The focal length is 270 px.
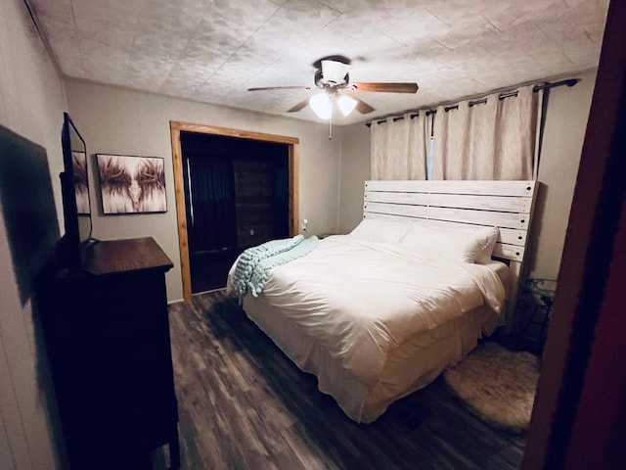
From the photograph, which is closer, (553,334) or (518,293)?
(553,334)

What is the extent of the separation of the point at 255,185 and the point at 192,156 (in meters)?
1.31

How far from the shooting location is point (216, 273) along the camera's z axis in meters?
4.39

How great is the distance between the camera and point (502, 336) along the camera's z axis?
105 inches

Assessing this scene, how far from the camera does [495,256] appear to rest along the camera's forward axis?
2.75 m

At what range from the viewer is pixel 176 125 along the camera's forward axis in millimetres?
3045

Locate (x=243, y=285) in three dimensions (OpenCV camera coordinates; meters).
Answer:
(-0.65, 0.47, 2.57)

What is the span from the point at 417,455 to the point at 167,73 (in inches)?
129

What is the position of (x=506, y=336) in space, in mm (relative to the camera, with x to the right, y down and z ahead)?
(1876, 983, 2668)

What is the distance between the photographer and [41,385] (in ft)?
3.22

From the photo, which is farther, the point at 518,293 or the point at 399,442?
the point at 518,293

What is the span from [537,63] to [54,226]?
3.42m

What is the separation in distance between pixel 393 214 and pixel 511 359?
201 cm

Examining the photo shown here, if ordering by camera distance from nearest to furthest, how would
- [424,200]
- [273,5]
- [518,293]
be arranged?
[273,5] → [518,293] → [424,200]

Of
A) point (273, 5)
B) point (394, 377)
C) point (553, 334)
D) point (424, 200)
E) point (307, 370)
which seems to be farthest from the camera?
point (424, 200)

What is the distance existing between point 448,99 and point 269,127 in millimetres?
2193

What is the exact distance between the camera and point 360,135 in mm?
4219

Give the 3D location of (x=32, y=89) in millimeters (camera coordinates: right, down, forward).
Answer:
(-1460, -757, 1432)

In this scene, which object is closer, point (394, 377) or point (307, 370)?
point (394, 377)

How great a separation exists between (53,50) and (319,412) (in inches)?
122

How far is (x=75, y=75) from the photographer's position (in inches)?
96.1

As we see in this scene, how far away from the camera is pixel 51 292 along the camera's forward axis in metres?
1.00

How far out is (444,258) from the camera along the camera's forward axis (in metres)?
2.61
